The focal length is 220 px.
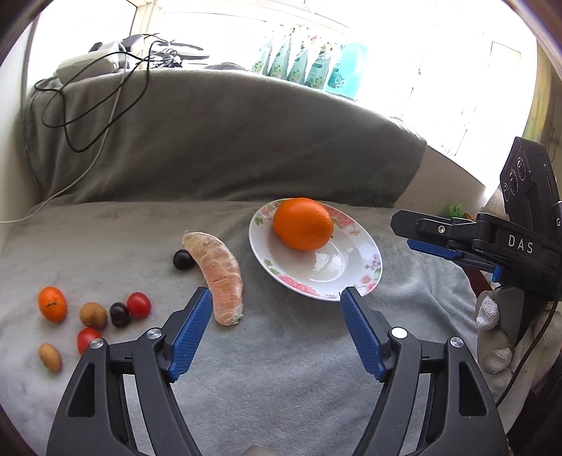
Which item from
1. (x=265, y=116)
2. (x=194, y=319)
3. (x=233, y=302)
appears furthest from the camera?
(x=265, y=116)

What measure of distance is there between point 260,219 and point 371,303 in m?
0.18

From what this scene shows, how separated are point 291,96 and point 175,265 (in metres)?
0.28

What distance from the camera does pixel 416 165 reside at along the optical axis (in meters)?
0.41

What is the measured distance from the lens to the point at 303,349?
18.7cm

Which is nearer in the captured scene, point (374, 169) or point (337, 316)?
point (337, 316)

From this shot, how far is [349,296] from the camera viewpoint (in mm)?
102

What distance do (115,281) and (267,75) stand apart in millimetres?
680

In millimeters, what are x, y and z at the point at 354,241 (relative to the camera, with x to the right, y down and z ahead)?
(115, 12, 305)

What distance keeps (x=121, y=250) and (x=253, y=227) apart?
168 millimetres

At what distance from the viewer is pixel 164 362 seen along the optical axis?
0.06m

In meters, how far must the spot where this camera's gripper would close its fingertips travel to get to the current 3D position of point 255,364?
0.09

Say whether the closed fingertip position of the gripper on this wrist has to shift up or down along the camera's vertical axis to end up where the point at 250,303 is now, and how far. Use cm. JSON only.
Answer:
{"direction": "down", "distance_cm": 3.8}

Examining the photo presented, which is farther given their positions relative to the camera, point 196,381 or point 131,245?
point 131,245

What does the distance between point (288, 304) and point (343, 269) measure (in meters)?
0.10

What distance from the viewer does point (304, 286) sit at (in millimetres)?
222

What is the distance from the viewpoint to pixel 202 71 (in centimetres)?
21.9

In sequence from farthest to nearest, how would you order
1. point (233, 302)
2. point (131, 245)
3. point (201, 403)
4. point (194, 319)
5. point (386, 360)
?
point (131, 245)
point (233, 302)
point (201, 403)
point (194, 319)
point (386, 360)

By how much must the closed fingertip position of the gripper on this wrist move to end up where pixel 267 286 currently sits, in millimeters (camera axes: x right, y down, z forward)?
(-10, 24, 105)

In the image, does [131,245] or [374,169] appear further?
[374,169]

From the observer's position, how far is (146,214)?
26.3 cm

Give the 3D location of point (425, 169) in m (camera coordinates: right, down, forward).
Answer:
(0.395, -0.169, 0.459)

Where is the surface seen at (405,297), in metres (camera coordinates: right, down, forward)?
(0.180, 0.091, 0.255)

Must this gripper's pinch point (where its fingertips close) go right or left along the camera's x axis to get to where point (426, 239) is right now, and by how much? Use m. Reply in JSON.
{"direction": "right", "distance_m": 0.100}

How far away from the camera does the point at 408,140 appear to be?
36.9cm

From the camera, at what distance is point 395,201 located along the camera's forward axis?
492 mm

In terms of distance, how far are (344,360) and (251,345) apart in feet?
0.31
